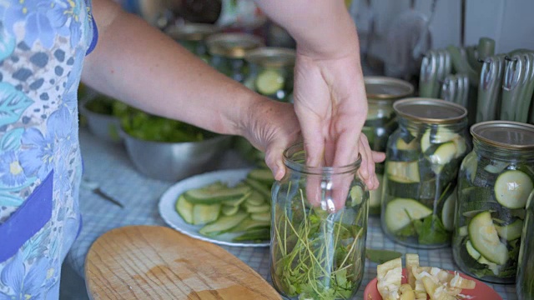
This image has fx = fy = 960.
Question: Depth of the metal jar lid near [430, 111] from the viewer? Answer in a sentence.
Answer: From where the picture was taken, the metal jar lid near [430, 111] is about 119.5cm away.

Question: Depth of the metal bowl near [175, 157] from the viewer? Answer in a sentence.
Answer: From where the picture was taken, the metal bowl near [175, 157] is about 139.8cm away.

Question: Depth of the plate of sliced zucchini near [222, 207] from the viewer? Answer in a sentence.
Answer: From where the picture was taken, the plate of sliced zucchini near [222, 207] is about 129.6cm away.

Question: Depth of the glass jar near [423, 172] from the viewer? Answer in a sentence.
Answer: From where the picture was taken, the glass jar near [423, 172] is about 117.7cm away.

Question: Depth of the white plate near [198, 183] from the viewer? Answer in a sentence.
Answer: From where the picture was taken, the white plate near [198, 183] is about 136.7cm away.

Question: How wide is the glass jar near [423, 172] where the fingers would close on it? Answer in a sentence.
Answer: The real width of the glass jar near [423, 172] is roughly 8.7cm.

